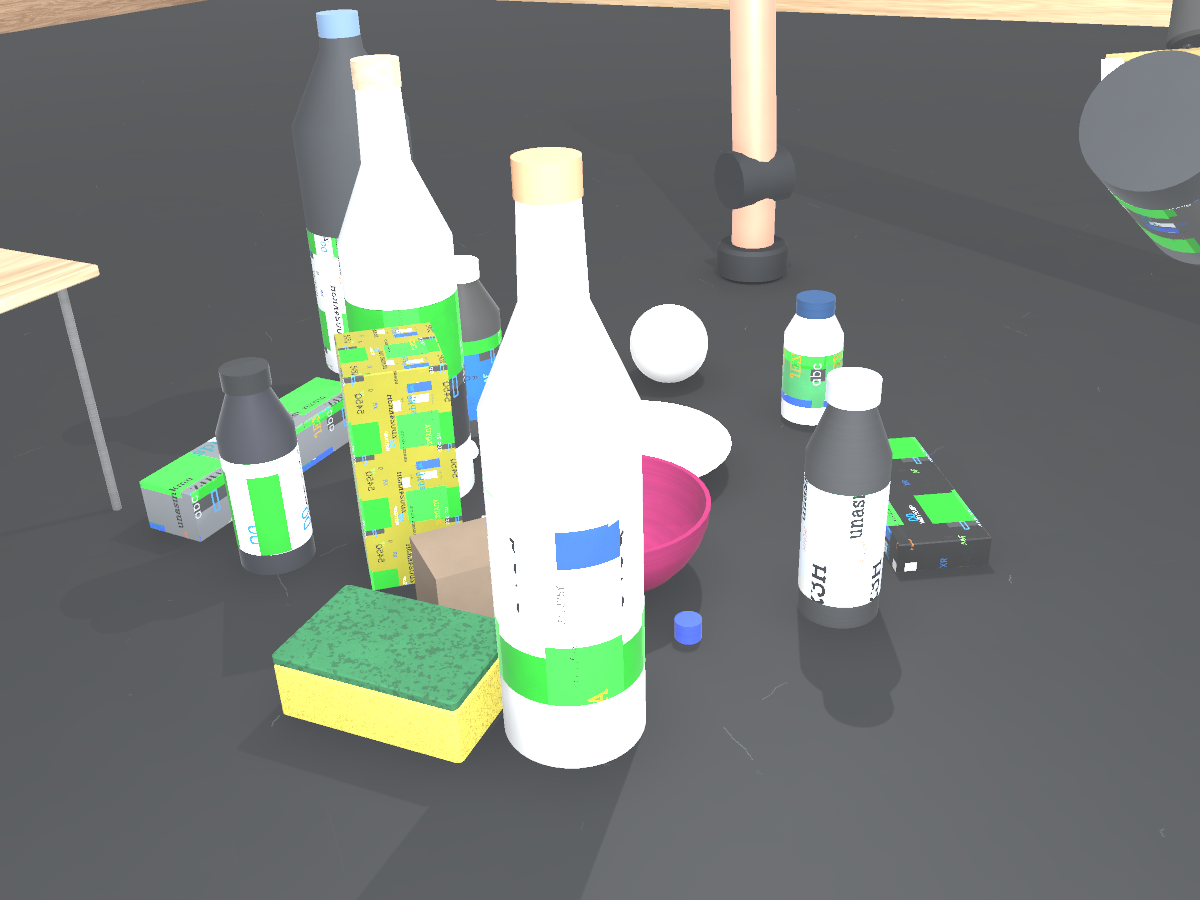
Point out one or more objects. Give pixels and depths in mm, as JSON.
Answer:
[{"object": "box", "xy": [398, 442], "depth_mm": 702}]

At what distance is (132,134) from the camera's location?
1.97m

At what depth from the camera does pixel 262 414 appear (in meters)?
0.72

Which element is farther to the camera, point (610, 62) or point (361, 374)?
point (610, 62)

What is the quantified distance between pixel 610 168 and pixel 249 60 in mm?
1330

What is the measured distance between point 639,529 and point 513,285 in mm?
726

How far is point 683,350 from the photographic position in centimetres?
97.3

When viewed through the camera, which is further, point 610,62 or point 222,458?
point 610,62

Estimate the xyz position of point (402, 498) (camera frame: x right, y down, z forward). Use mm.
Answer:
(-121, 30, 719)

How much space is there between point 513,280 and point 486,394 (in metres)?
0.75

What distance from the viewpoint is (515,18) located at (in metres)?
3.11

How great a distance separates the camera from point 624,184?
5.228ft

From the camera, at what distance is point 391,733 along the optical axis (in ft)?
2.00

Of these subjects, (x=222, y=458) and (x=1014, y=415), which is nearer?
(x=222, y=458)

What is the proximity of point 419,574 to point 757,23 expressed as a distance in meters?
0.69

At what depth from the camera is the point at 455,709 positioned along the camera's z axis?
58.4 cm

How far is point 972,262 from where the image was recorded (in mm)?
1266

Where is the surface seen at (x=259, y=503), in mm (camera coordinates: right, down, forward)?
(-214, 34, 739)
